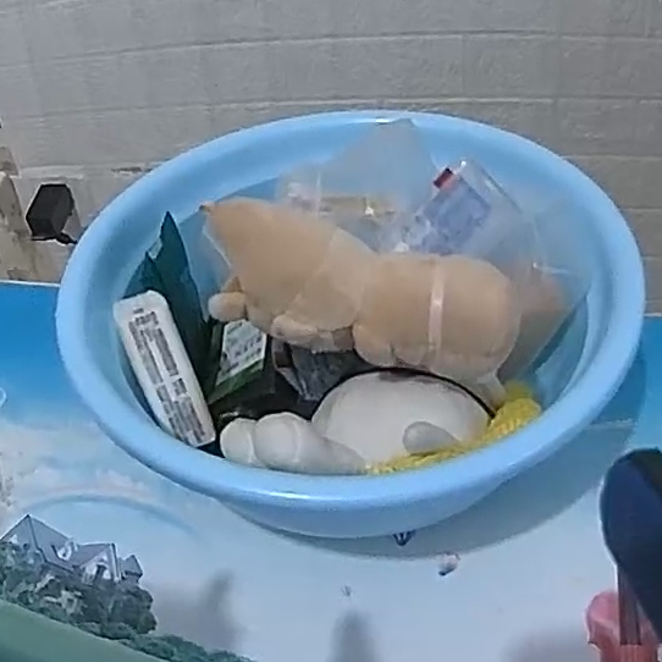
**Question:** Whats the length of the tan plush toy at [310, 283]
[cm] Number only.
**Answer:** 11.0

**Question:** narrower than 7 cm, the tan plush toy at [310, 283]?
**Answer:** yes

